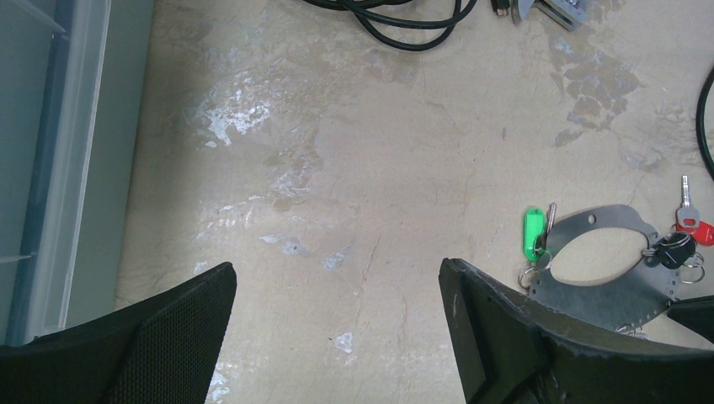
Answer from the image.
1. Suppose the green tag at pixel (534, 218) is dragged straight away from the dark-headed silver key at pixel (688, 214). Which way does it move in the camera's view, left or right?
left
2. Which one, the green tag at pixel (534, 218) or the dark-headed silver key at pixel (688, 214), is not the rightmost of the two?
the green tag
